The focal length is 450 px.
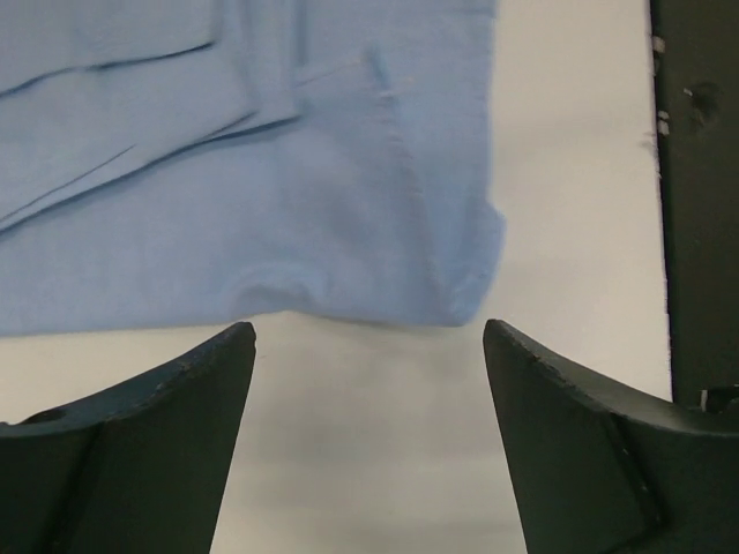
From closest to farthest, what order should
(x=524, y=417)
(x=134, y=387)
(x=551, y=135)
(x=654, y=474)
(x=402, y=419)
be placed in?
1. (x=654, y=474)
2. (x=134, y=387)
3. (x=524, y=417)
4. (x=551, y=135)
5. (x=402, y=419)

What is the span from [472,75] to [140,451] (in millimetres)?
167

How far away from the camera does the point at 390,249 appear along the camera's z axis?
0.191 meters

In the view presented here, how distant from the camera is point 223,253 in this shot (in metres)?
0.204

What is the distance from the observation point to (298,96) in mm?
189

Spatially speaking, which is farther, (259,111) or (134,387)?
(259,111)

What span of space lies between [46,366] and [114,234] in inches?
3.30

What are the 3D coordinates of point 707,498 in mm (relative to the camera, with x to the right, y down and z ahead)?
(42, 28, 55)

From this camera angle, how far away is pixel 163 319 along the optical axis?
0.212 meters

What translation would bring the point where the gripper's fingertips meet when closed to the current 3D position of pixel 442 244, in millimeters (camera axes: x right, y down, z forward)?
(32, -30, 38)

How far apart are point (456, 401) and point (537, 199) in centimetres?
9.1

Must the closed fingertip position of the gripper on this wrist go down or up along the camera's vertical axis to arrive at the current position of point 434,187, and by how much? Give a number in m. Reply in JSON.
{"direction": "up", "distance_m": 0.053}

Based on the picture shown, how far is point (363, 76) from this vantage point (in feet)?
0.603

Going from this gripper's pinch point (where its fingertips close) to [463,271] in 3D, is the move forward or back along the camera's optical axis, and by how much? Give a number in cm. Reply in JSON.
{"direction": "forward", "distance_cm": 3.8}

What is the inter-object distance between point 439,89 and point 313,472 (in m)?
0.178

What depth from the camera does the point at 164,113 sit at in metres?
0.200

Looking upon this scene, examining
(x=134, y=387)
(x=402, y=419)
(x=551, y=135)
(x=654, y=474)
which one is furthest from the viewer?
(x=402, y=419)

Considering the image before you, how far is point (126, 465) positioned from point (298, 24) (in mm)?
175

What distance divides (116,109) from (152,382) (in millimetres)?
160

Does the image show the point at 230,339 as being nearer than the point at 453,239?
Yes

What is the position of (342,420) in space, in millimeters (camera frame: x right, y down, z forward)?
(-13, 67, 205)

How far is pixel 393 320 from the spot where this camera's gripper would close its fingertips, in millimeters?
47

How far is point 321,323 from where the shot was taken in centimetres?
20.1

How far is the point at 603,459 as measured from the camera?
0.074m

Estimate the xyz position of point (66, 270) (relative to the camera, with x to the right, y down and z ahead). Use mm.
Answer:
(-144, -1, 212)

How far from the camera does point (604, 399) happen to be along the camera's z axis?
82 mm

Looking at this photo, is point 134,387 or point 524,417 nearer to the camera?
point 134,387
